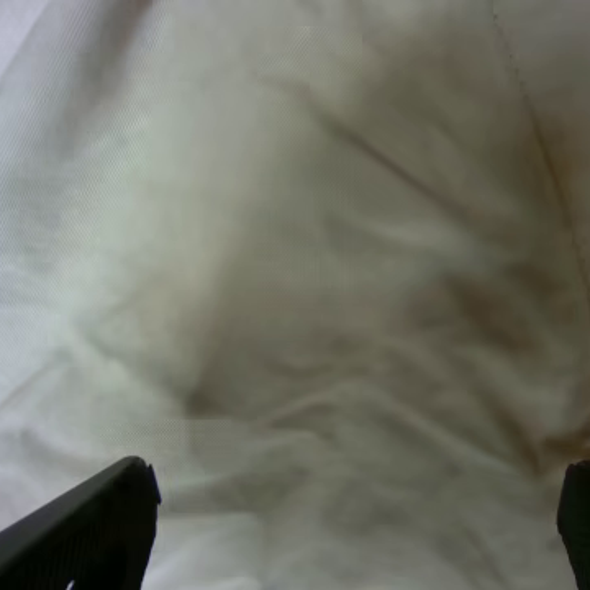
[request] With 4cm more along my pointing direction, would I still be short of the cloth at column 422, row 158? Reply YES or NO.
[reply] YES
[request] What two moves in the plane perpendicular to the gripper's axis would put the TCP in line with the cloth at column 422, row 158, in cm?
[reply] right 1.5cm, then up 4.8cm
